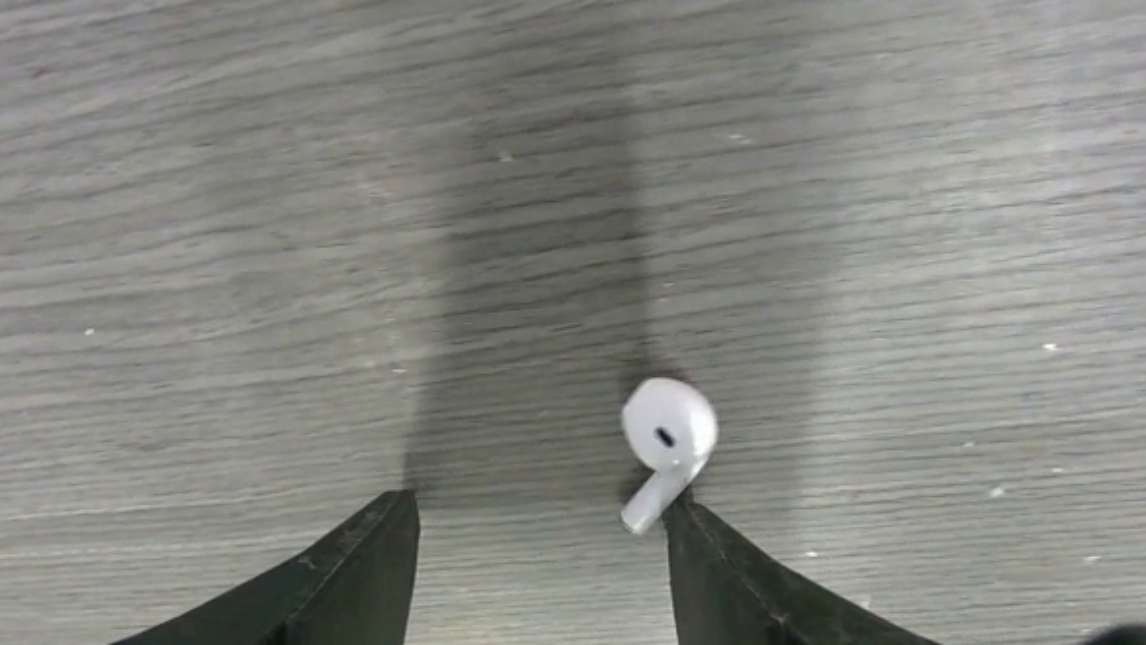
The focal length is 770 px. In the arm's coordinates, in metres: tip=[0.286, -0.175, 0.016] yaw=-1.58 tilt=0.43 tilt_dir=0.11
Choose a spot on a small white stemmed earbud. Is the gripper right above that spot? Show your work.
Small white stemmed earbud: pixel (671, 419)
Where the gripper would land: (540, 503)
Error right in the image ≈ 0.024 m
Error up in the image ≈ 0.020 m
Image right, in the arm's axes = (cos(yaw), sin(yaw)) = (cos(-1.58), sin(-1.58)) = (-0.009, -1.000)
Image up, in the arm's axes = (-sin(yaw), cos(yaw)) = (1.000, -0.009)
Move = error right * image right + error up * image up = 0.024 * (-0.009, -1.000) + 0.020 * (1.000, -0.009) = (0.020, -0.024) m
New position = tip + move = (0.286, -0.175) + (0.020, -0.024) = (0.306, -0.199) m
Distance to move = sqrt(0.020^2 + (-0.024)^2) = 0.031 m
Lined up (within 0.02 m)? 0.031 >= 0.02, so no
